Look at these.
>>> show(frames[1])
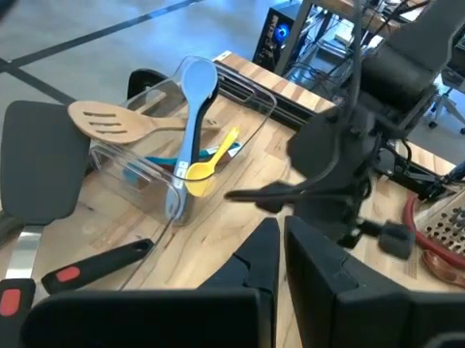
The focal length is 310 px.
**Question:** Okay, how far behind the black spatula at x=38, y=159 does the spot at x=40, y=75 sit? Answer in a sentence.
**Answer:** Subtracting the depth of the black spatula at x=38, y=159 from that of the spot at x=40, y=75 gives 1.553 meters.

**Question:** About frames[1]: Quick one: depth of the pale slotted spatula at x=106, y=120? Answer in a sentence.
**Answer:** From the lens, the pale slotted spatula at x=106, y=120 is about 0.350 meters away.

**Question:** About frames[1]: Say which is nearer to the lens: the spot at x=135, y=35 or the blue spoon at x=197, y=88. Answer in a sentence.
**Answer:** Depth-wise, of the spot at x=135, y=35 and the blue spoon at x=197, y=88, the nearer is the blue spoon at x=197, y=88.

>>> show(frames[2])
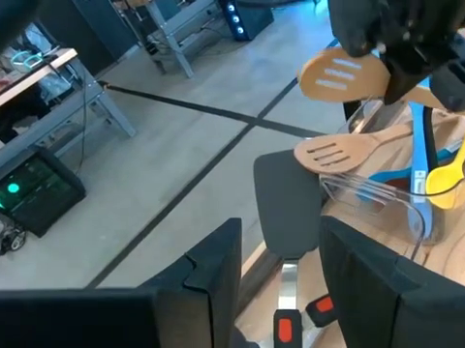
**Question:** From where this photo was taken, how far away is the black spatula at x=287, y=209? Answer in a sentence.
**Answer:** In this image, the depth of the black spatula at x=287, y=209 is roughly 0.347 meters.

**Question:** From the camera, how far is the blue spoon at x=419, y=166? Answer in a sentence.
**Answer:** The camera is separated from the blue spoon at x=419, y=166 by 0.361 meters.

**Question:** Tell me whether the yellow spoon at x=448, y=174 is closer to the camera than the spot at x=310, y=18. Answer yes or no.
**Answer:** yes

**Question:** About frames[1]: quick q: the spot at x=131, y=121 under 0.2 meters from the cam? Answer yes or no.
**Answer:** no

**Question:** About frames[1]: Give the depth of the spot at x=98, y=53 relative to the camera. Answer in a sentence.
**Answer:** The depth of the spot at x=98, y=53 is 2.180 meters.

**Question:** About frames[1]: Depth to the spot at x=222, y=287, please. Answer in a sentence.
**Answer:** Along the camera's viewing axis, the spot at x=222, y=287 is 0.060 meters out.

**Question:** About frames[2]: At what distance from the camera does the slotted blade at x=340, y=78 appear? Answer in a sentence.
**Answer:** The camera depth at the slotted blade at x=340, y=78 is 0.285 meters.

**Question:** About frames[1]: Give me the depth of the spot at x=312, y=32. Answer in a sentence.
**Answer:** The camera is separated from the spot at x=312, y=32 by 2.565 meters.

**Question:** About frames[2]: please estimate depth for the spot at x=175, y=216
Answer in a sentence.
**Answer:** The camera is separated from the spot at x=175, y=216 by 1.916 meters.

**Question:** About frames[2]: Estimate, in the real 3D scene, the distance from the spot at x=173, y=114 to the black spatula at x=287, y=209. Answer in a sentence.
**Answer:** Measured in 3D, the distance from the spot at x=173, y=114 to the black spatula at x=287, y=209 is 2.720 meters.

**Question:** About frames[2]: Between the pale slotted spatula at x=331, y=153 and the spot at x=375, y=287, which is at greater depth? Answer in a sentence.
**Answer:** Of the pale slotted spatula at x=331, y=153 and the spot at x=375, y=287, the one sitting further away is the pale slotted spatula at x=331, y=153.

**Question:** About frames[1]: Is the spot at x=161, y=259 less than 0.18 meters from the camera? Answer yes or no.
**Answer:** no

